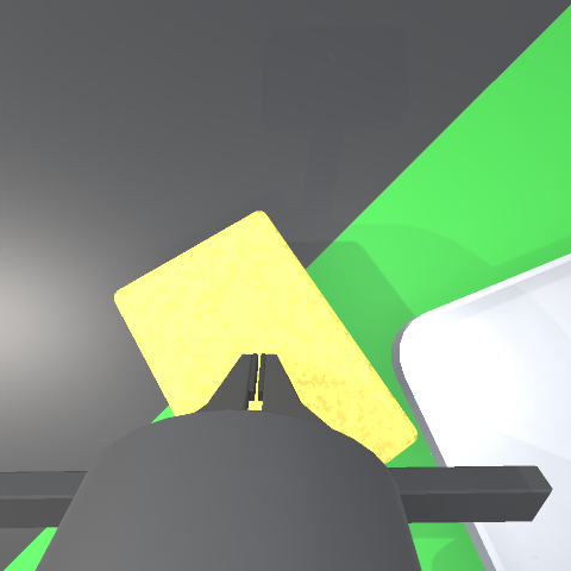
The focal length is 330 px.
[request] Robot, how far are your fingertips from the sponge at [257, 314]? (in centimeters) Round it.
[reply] 2 centimeters
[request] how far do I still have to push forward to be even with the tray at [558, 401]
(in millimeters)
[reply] 16 millimeters
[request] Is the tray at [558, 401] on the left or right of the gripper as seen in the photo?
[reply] right
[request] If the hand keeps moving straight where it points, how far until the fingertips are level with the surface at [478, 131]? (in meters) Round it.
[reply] 0.12 meters
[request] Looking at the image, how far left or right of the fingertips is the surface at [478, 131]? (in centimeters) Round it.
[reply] right: 12 centimeters
